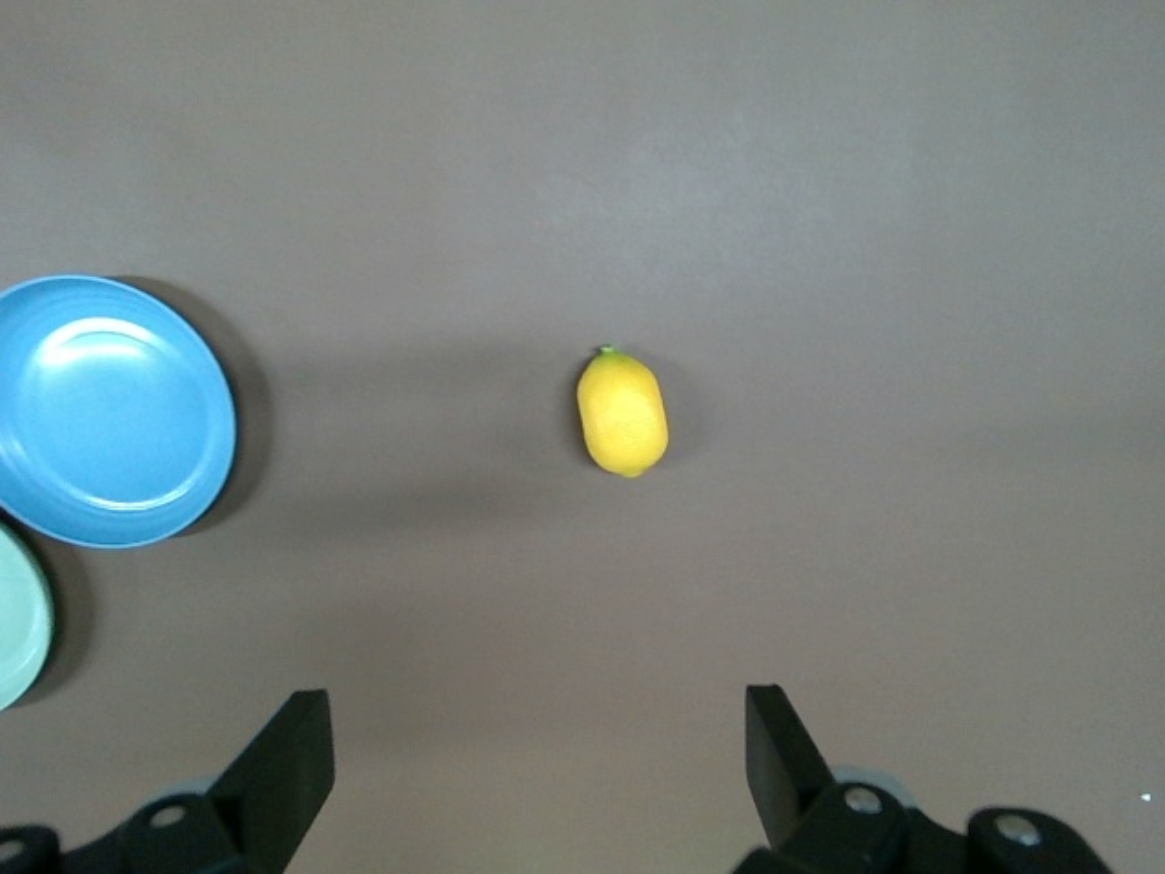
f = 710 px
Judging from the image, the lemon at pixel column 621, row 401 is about 9.2 centimetres long.
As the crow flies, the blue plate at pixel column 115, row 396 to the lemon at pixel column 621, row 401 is 36.9 centimetres.
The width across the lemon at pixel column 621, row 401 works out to 5.6 centimetres.
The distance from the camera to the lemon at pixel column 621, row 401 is 47.3 centimetres.
